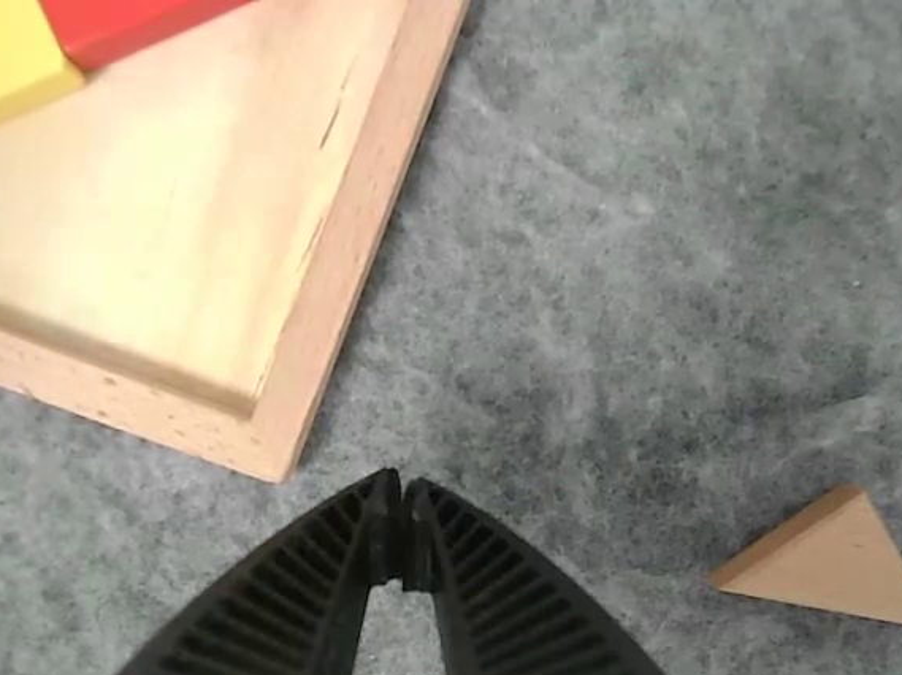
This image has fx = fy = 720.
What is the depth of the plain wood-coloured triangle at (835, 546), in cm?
13.9
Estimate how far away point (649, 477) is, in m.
0.145
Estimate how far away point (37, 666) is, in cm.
14.2
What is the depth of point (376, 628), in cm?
14.5
